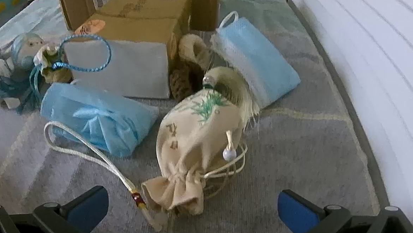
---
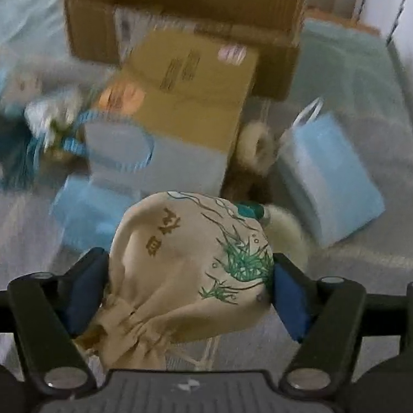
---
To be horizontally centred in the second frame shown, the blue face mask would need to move left.
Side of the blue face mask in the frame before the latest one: left.
